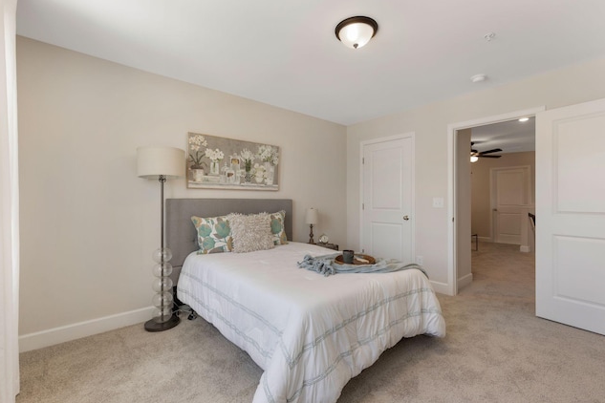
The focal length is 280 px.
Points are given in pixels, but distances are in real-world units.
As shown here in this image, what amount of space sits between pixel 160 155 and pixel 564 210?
3.71 metres

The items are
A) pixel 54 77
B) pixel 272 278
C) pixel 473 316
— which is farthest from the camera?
pixel 473 316

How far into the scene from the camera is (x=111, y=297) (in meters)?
2.51

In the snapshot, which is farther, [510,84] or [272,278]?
[510,84]

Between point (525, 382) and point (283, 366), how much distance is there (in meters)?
1.59

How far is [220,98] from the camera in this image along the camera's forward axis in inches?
126

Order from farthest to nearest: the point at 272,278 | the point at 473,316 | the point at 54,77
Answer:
the point at 473,316, the point at 54,77, the point at 272,278

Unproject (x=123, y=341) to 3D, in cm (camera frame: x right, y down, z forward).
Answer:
(-147, 115, 227)

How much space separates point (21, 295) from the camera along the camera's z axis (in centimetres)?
212

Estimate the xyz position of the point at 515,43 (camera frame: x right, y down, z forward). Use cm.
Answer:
(170, -127, 223)

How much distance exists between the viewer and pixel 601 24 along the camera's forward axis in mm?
1988

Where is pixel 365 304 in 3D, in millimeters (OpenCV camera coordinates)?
(397, 647, 1748)

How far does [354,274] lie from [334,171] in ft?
8.77

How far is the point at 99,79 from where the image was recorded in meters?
2.46

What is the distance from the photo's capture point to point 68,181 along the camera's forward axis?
2.30 metres

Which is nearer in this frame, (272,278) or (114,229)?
(272,278)

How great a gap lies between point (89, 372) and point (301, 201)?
2836mm

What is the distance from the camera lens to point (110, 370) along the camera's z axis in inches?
74.4

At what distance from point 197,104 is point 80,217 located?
61.4 inches

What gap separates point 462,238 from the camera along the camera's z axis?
381 cm

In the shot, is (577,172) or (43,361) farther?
(577,172)

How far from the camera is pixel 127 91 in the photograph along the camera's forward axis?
2594 millimetres

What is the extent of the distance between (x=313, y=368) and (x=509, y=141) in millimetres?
6391
